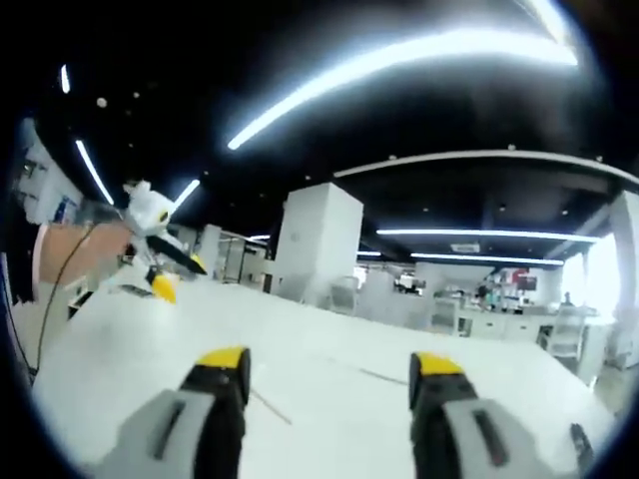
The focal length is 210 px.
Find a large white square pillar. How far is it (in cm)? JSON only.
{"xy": [318, 244], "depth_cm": 285.7}
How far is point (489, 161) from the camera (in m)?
2.001
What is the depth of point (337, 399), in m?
0.258
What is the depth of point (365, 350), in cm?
51.2
